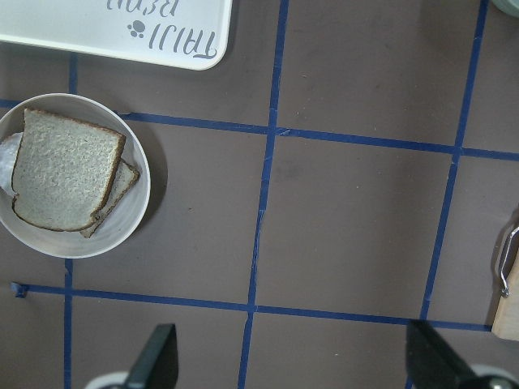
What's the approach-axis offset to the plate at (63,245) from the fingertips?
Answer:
About 31.1 centimeters.
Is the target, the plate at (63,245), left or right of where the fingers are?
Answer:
Left.
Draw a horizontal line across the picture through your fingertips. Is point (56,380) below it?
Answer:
Yes.
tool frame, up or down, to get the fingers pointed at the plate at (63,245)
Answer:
Down.
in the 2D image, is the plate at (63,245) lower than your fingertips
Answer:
No.
